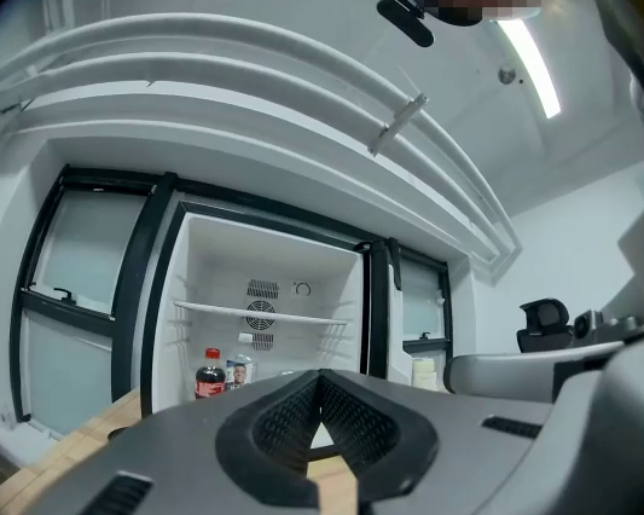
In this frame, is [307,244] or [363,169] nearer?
[307,244]

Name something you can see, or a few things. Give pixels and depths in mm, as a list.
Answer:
- cola bottle (212, 376): 272 mm

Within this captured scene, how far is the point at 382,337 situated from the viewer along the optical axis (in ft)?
1.069

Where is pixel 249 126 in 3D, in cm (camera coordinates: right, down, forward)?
(-38.8, -73.3, 85.8)

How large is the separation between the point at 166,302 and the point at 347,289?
364 mm

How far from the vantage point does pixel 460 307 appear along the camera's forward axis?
61.36 inches

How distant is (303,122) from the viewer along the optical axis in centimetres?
87.3

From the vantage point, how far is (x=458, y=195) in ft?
3.882

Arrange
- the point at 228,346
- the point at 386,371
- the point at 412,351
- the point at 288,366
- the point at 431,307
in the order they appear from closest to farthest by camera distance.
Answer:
the point at 386,371
the point at 228,346
the point at 288,366
the point at 412,351
the point at 431,307

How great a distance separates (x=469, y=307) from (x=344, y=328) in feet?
5.898

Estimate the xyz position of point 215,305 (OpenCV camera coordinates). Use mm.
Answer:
(-279, 122, 423)

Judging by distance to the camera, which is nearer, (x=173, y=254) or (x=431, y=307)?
(x=173, y=254)

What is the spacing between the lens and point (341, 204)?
115.7 cm

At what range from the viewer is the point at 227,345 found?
40.4 cm

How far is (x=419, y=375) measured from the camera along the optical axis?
53.7 cm

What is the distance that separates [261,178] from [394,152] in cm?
77.1

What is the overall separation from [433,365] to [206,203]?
139.8cm

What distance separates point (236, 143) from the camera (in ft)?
2.715
